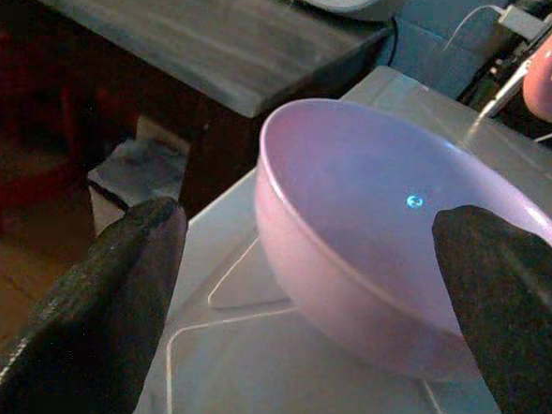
Relative to the camera, is point (x=290, y=36) nearer than point (x=175, y=22)?
No

In this image, which is closer: point (x=488, y=302) or point (x=225, y=47)?
point (x=488, y=302)

Point (x=268, y=125) or point (x=366, y=332), which one's closer?
point (x=366, y=332)

how about point (x=312, y=285), is it farther than 20 centimeters from the camera
No

